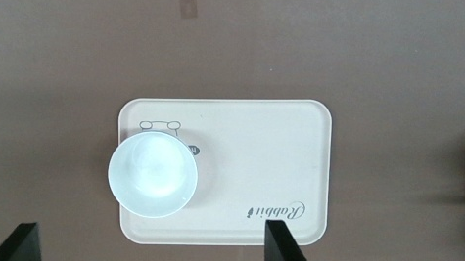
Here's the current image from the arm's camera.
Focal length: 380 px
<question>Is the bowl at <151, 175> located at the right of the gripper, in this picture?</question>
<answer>nope</answer>
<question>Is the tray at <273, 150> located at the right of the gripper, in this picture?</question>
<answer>yep</answer>
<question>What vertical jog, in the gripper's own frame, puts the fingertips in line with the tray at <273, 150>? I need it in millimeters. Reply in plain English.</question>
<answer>The TCP, moving up or down in the gripper's own frame to center on the tray at <273, 150>, needs to go 67 millimeters down.</answer>
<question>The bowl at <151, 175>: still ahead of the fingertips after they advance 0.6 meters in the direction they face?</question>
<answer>nope</answer>
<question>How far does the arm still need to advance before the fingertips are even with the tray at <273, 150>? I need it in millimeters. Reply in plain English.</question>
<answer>In the gripper's forward direction, the gap from the tips to the tray at <273, 150> measures 387 millimeters.</answer>
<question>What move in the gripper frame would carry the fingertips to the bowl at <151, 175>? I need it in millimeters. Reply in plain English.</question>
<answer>Using the gripper's own axes, the move from the fingertips to the bowl at <151, 175> is 29 millimeters left, 101 millimeters down and 374 millimeters forward.</answer>
